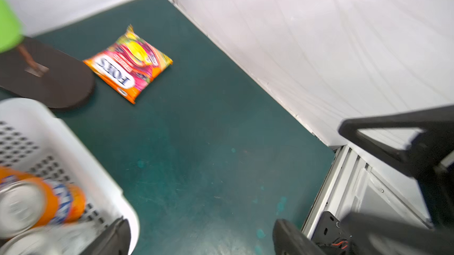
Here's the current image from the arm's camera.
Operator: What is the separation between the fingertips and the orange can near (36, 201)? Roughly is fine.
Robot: approximately 222 mm
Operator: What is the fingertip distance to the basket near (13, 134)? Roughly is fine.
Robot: approximately 326 mm
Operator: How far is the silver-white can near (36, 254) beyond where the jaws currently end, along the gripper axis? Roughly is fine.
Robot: approximately 39 mm
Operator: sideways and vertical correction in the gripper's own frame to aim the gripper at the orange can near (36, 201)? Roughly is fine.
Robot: left by 191 mm and down by 75 mm
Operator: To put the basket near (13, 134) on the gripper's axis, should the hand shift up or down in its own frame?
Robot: down
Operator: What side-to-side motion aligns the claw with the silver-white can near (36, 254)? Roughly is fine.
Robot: left by 159 mm
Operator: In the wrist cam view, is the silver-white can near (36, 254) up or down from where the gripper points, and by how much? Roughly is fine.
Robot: down by 91 mm
